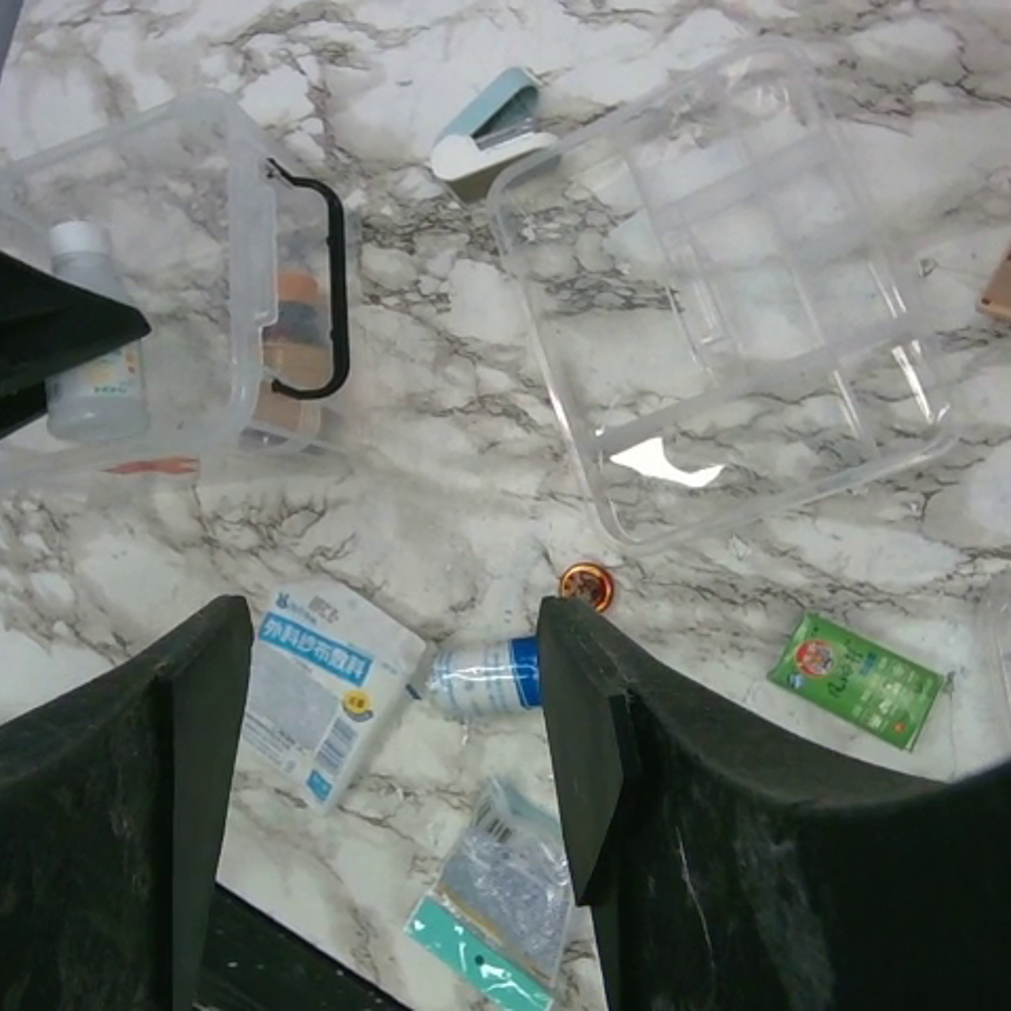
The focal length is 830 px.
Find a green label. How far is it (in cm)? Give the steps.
Pixel: (841, 672)
Edges: (839, 715), (874, 645)
Apparent span = sqrt((874 - 839)^2 + (715 - 645)^2) = 78 px
Actual span ≈ 3.1 cm
Distance = focal length * actual span / apparent span = 830 * 3.1 / 78 = 33.0 cm
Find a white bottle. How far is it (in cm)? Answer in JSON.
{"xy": [97, 399], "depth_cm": 36.9}
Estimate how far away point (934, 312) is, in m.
0.352
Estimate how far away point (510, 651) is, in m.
0.383
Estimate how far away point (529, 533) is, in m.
0.417
